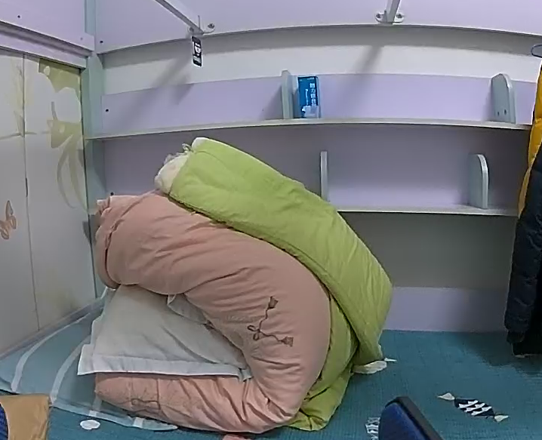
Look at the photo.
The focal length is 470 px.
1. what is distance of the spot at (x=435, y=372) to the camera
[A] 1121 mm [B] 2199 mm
A
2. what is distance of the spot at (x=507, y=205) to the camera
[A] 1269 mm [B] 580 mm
A
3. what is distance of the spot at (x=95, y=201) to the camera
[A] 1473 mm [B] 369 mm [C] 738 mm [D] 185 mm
A
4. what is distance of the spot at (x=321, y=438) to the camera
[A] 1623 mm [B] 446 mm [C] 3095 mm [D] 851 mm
D
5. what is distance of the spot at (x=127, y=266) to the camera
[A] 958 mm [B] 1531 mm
A
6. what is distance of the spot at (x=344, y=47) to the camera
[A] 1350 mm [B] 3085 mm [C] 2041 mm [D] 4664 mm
A
